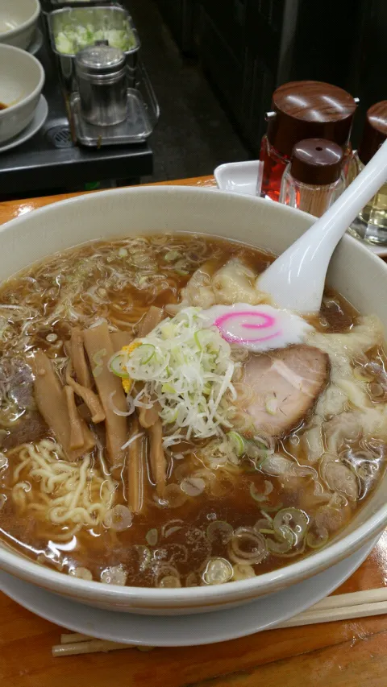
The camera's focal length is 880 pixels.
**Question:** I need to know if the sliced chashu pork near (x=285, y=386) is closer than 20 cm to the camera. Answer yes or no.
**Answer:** No

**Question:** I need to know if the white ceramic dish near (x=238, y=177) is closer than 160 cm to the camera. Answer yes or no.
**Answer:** Yes

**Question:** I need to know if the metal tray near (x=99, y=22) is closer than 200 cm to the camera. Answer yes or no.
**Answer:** Yes

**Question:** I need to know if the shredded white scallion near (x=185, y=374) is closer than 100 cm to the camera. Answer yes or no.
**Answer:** Yes

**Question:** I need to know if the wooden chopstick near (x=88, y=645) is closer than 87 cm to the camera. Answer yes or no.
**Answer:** Yes

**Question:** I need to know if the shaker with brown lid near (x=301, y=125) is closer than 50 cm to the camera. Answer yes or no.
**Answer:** No

